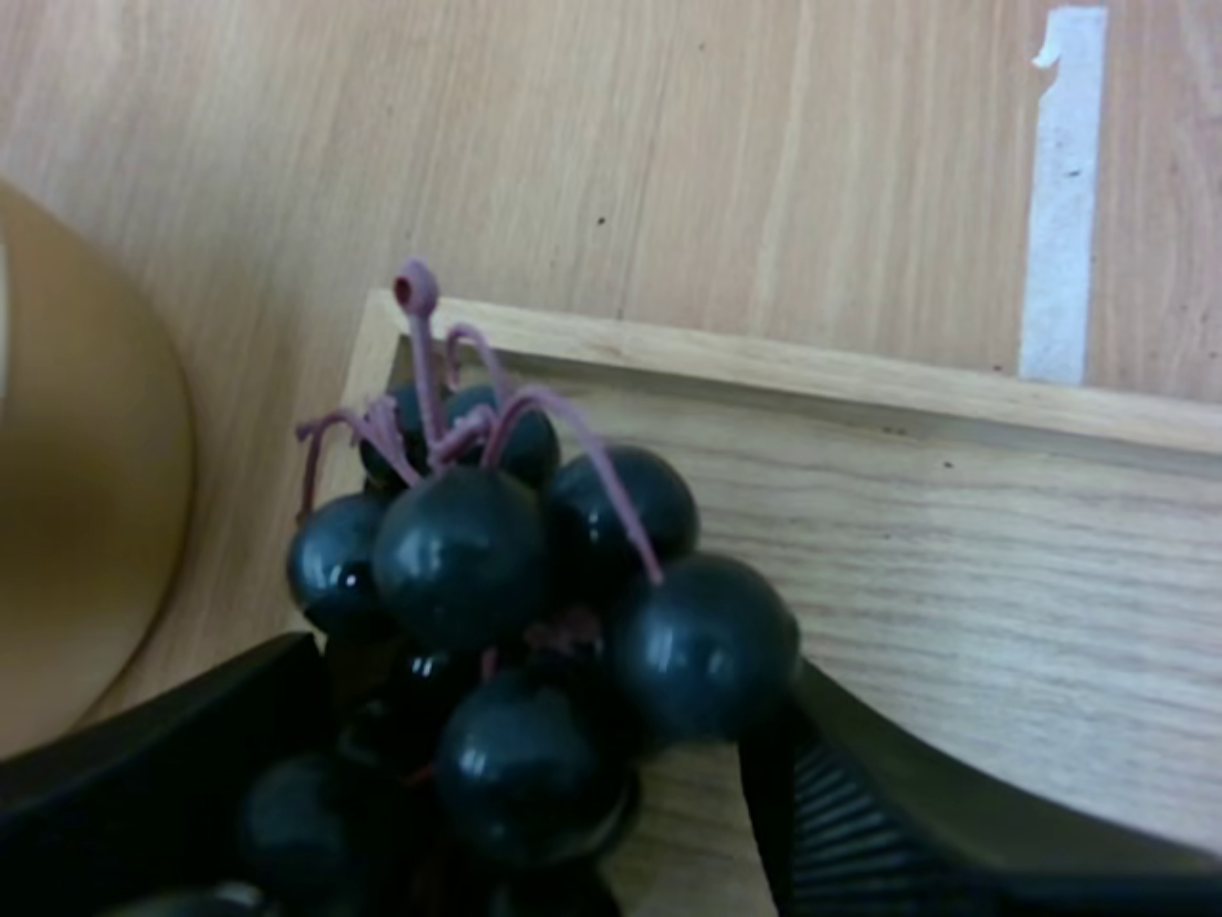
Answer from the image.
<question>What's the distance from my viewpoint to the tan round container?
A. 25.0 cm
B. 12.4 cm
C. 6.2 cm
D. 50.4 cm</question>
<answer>B</answer>
